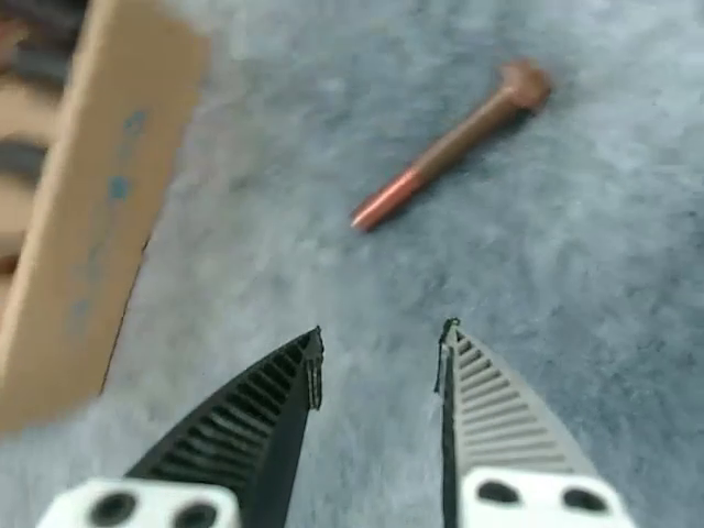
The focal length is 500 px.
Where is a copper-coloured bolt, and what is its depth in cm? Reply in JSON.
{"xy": [451, 144], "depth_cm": 16.2}
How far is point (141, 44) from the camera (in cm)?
15.6
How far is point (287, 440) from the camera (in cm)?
10.1
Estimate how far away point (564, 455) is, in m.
0.082
